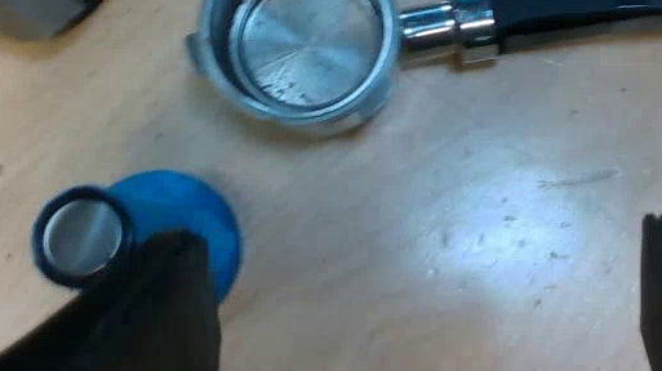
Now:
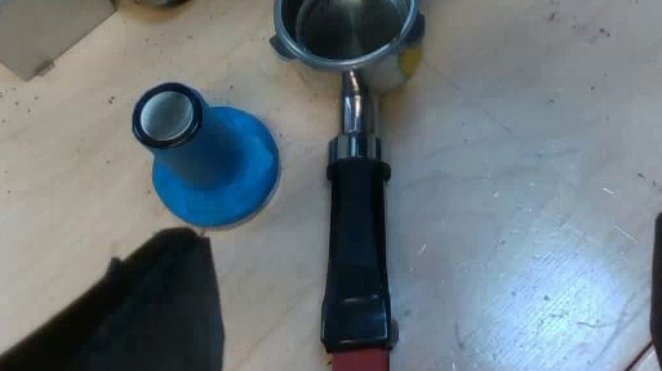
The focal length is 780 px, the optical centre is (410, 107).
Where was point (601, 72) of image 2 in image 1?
[632, 68]
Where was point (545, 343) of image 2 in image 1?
out of view
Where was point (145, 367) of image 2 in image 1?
on the gripper
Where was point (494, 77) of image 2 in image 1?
[501, 88]
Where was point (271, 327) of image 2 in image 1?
out of view
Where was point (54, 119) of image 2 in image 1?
out of view
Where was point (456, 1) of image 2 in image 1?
out of view
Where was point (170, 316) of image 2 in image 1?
on the gripper
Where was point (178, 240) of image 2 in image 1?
on the gripper
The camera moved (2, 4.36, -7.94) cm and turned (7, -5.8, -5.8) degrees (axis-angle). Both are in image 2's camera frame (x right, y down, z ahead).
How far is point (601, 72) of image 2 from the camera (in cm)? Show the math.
In image 1: (632, 68)
Lens distortion: small
Corrected for the turn = (632, 68) rotated by (-7, 5.8, 5.8) degrees = (719, 191)
Disparity in y = 191 - 72 = 119 px
Pixels from centre = 191 - 107 = 84 px
Depth = (focal length * move down - pixels from centre * move ahead) / disparity = (780 * 4.36 - 84 * (-7.94)) / 119 = (3400.8 - (-666.96)) / 119 = 4067.76 / 119 = 34.2 cm
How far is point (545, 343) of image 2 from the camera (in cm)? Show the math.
In image 1: out of view, so can't triangulate
Estimated depth: about 30.2 cm
